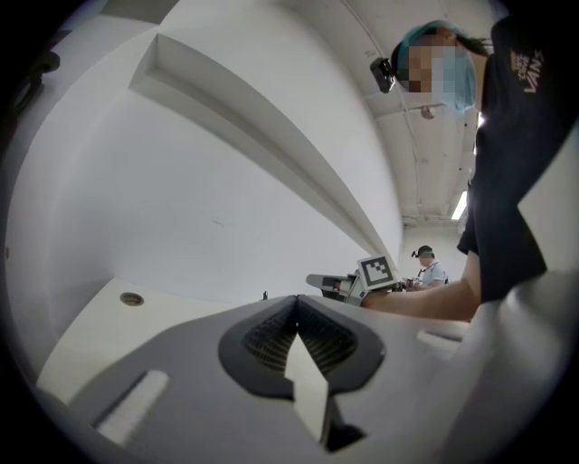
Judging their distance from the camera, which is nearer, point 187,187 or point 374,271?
point 374,271

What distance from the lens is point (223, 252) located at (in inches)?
18.58

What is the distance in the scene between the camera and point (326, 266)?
925 mm

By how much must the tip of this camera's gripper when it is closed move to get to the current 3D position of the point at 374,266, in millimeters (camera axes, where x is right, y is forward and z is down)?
(154, 125, 16)

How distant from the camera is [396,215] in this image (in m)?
2.320

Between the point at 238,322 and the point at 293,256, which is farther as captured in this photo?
the point at 293,256

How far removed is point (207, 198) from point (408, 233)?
519.0cm

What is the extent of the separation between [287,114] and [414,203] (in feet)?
12.845

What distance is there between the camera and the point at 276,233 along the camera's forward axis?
63.2 centimetres

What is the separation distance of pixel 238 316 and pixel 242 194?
512 mm

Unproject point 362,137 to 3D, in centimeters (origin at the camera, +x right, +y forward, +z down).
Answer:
(61.9, 97.0, -81.4)

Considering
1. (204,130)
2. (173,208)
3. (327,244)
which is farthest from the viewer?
(327,244)

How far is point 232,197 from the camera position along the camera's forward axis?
48.7 centimetres

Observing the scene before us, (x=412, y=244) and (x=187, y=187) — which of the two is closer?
(x=187, y=187)

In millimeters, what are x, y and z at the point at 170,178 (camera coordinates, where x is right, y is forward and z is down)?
(-386, 338, -170)

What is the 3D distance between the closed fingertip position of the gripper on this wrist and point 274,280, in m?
0.559

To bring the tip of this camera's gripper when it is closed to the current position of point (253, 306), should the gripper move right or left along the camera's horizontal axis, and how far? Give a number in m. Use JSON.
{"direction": "left", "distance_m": 0.034}

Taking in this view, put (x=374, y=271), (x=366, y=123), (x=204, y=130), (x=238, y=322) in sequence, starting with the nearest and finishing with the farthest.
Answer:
(x=238, y=322) < (x=374, y=271) < (x=204, y=130) < (x=366, y=123)

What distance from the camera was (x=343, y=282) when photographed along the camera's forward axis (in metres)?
0.263

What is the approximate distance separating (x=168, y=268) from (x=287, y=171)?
0.649 metres

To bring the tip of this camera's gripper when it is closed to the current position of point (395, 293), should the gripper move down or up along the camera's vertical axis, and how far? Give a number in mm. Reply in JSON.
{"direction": "down", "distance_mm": 65}

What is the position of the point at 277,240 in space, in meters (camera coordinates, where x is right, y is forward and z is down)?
(-0.065, 0.637, 0.046)

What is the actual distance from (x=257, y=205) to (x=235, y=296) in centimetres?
38.9

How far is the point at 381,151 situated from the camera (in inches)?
58.26

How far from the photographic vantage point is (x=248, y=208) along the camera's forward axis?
0.535m

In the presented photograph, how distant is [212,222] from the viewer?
0.442 metres

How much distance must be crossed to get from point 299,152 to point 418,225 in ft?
16.244
